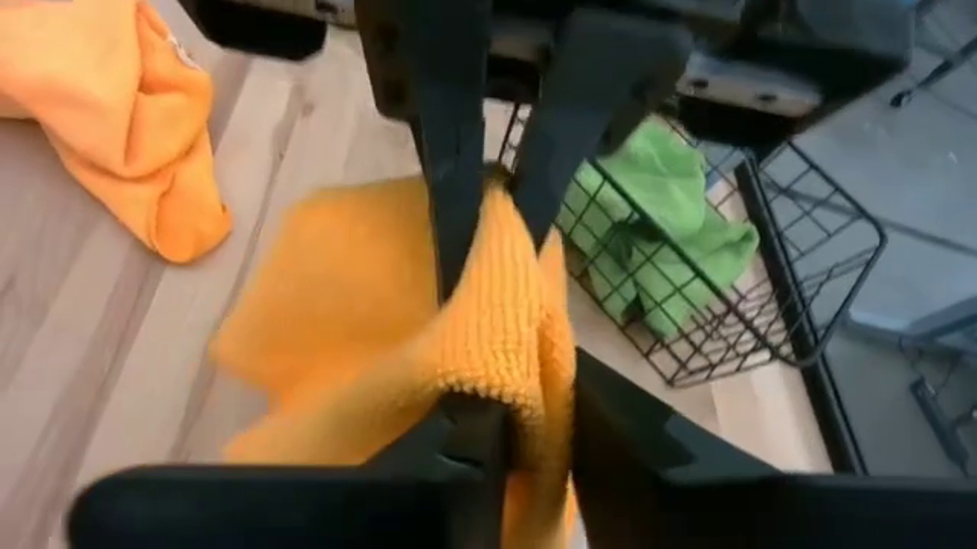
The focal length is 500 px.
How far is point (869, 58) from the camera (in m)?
0.110
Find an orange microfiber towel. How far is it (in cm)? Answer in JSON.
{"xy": [99, 77], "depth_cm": 31.1}
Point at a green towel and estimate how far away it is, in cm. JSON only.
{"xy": [638, 272], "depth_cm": 39.0}
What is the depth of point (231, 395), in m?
0.288
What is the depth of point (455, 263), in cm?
10.8
